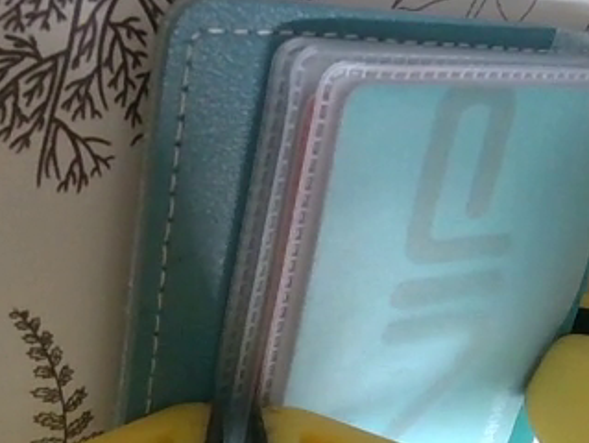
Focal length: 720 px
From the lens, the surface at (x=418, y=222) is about 91mm away.
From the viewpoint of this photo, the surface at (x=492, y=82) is 87mm away.
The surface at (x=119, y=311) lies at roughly 88mm from the camera.
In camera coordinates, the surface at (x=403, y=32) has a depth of 88mm.
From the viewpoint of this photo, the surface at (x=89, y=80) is 74mm away.
